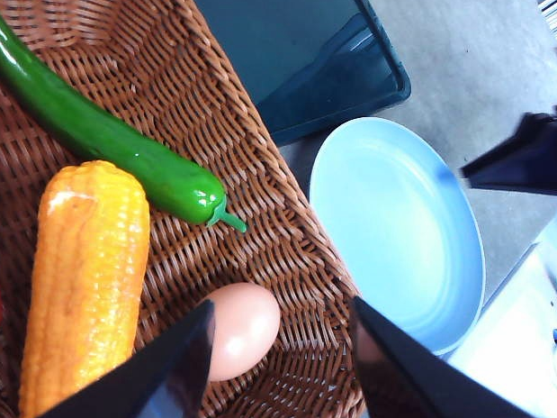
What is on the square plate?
The plate is round, not square, and there is nothing on it.
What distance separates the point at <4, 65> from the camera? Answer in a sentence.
From where the picture was taken, the point at <4, 65> is about 202mm away.
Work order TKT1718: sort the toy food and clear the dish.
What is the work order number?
TKT1718
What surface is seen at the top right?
A plain grey surface
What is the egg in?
The egg is in a brown wicker basket.
